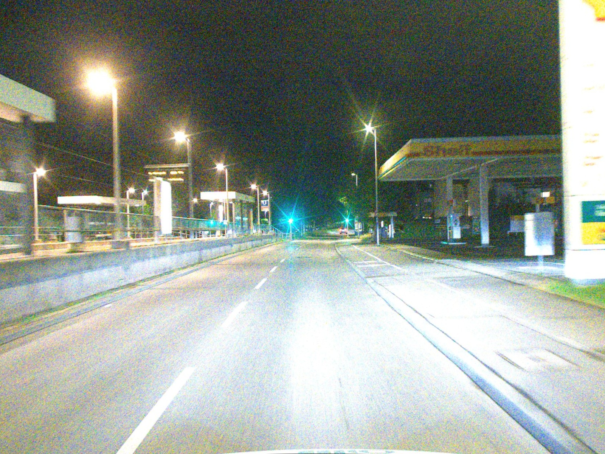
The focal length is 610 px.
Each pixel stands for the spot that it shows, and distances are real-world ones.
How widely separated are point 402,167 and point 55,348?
29673 mm

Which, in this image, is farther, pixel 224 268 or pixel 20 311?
pixel 224 268

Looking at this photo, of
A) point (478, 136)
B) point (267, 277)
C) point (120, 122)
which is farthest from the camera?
point (478, 136)

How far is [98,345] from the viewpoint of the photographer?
8271 mm

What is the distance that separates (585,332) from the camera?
24.7 feet

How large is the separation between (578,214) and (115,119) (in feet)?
36.8

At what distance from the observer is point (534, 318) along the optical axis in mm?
8698

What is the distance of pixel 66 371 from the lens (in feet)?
22.2

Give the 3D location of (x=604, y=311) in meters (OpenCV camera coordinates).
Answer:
(4.45, 1.19, 8.92)

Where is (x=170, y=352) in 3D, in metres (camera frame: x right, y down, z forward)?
(-1.67, 1.51, 7.75)

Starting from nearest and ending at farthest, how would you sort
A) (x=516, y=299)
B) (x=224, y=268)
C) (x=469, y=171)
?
(x=516, y=299), (x=224, y=268), (x=469, y=171)

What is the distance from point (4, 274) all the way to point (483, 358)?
23.4 feet

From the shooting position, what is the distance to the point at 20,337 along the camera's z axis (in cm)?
1032

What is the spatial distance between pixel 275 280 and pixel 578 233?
31.5 ft

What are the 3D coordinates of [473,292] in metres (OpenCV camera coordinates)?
(3.45, 1.26, 12.21)

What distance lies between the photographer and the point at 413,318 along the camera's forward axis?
9.62 meters

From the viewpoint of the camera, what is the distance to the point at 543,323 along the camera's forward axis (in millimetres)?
8254

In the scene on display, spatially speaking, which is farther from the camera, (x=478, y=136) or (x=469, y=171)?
(x=469, y=171)

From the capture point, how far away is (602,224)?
1117cm

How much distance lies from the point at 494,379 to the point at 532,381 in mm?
331

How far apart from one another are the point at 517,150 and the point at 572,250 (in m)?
21.6

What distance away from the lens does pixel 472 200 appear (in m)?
67.7

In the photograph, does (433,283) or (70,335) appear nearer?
(70,335)
